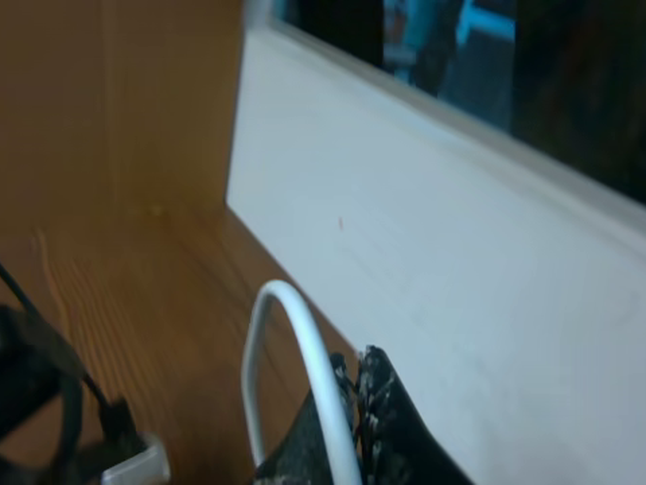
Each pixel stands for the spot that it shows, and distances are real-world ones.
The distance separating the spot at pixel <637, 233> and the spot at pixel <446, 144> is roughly 8.4 in.
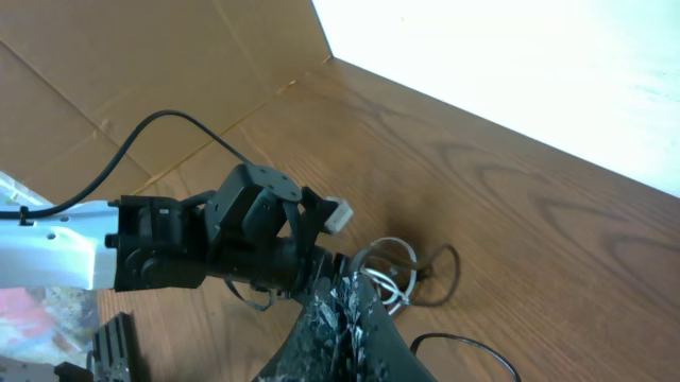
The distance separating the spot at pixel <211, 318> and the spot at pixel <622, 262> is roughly 23.4 in.
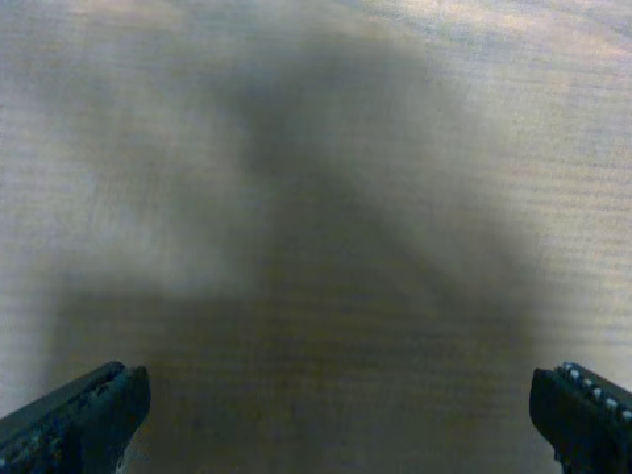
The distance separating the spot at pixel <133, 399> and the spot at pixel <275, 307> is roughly 1.5 in.
